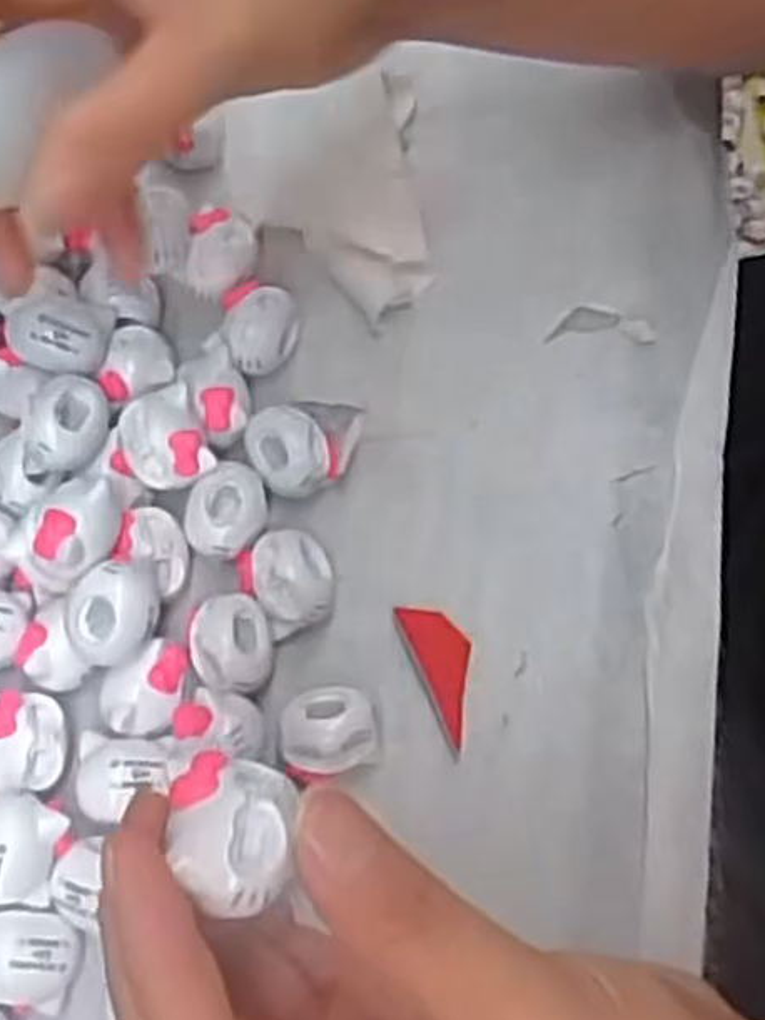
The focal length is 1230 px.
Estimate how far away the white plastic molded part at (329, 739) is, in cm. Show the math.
Endpoints: (278, 734), (379, 735)
True span ≈ 2.5 cm
Apparent span = √((379 - 278)² + (735 - 734)²) = 101 px
Depth = focal length × true span / apparent span = 1230 × 2.5 / 101 = 30.4 cm
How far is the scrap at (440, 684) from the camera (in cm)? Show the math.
Endpoints: (396, 607), (460, 754)
True span ≈ 4.1 cm
Apparent span = √((460 - 396)² + (754 - 607)²) = 160 px
Depth = focal length × true span / apparent span = 1230 × 4.1 / 160 = 31.5 cm
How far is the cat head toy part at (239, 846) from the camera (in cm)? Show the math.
Endpoints: (220, 753), (220, 919)
True span ≈ 2.7 cm
Apparent span = 919 - 753 = 166 px
Depth = focal length × true span / apparent span = 1230 × 2.7 / 166 = 20.0 cm
